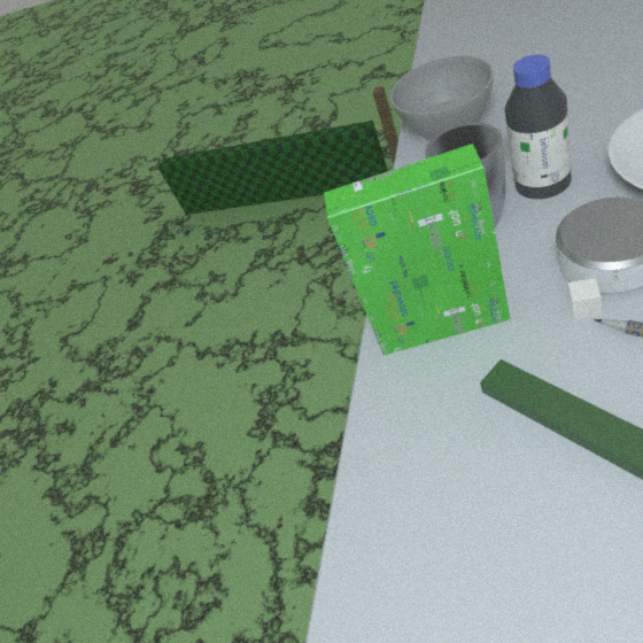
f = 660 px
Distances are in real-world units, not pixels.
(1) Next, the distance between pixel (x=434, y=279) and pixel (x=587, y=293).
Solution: 121mm
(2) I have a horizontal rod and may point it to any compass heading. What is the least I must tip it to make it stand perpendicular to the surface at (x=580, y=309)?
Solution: 0 degrees
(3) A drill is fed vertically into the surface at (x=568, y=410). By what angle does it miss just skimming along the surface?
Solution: 90 degrees
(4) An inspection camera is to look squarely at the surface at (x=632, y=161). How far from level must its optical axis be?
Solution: 58 degrees
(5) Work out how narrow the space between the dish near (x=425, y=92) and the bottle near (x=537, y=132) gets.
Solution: 81mm
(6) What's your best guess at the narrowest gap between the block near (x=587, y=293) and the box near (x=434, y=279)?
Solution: 48mm
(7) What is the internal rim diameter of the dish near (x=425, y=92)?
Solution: 109mm
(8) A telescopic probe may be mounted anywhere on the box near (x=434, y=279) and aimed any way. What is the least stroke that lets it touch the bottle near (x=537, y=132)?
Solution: 126mm
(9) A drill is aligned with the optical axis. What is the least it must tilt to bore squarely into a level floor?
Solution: 46 degrees
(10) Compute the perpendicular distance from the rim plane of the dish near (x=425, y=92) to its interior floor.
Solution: 44mm
